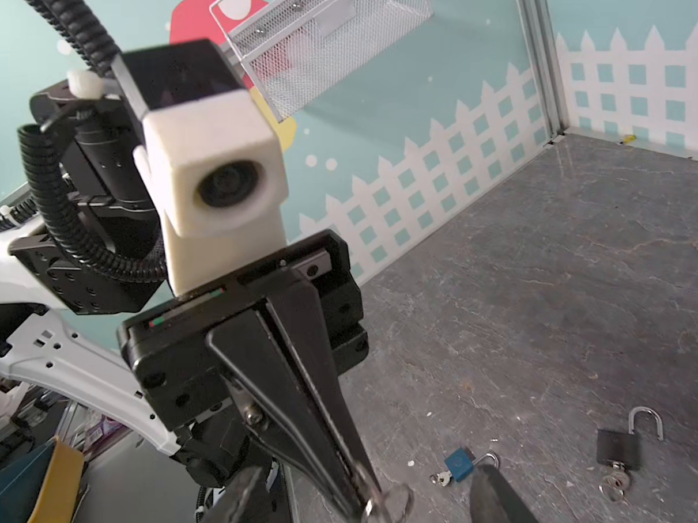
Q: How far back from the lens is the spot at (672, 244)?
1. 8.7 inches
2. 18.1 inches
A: 2. 18.1 inches
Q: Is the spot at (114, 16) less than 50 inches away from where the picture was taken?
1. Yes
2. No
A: 1. Yes
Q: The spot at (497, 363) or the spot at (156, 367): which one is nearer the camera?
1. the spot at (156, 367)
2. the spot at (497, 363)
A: 1. the spot at (156, 367)
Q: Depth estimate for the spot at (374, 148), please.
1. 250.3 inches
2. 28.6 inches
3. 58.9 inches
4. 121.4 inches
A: 2. 28.6 inches
